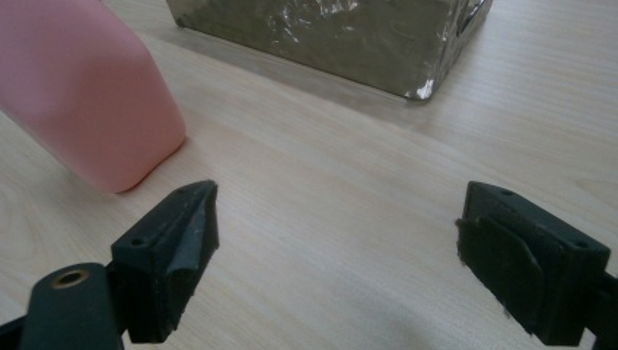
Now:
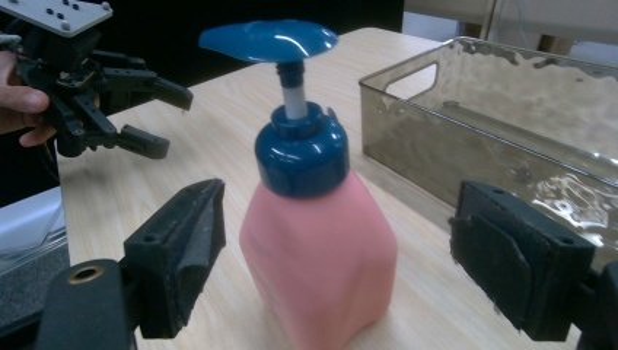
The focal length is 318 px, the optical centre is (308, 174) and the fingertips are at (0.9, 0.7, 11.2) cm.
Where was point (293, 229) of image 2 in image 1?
out of view
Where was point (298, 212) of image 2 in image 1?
out of view
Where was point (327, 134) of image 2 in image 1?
out of view
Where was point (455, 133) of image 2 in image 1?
out of view
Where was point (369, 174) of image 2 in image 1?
[182, 42]
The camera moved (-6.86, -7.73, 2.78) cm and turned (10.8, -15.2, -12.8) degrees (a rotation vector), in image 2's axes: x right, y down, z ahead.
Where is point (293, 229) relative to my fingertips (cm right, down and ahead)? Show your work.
Same point in image 1: out of view, so can't triangulate
Depth ≈ 12.7 cm
Right of the camera = (x - centre x) * depth / focal length = (293 - 308) * 12.7 / 318 = -0.6 cm
Down from the camera = (y - centre y) * depth / focal length = (229 - 174) * 12.7 / 318 = 2.2 cm
From the fingertips = (right, down, depth) - fingertips = (-0.6, 2.2, 12.7) - (0.9, 0.7, 11.2) = (-1.5, 1.5, 1.5) cm
Between the fingers? no
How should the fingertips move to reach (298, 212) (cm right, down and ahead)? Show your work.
Same point in image 1: out of view, so can't triangulate
Depth ≈ 12.5 cm
Right of the camera = (x - centre x) * depth / focal length = (298 - 308) * 12.5 / 318 = -0.4 cm
Down from the camera = (y - centre y) * depth / focal length = (212 - 174) * 12.5 / 318 = 1.5 cm
From the fingertips = (right, down, depth) - fingertips = (-0.4, 1.5, 12.5) - (0.9, 0.7, 11.2) = (-1.3, 0.8, 1.3) cm
Between the fingers? maybe
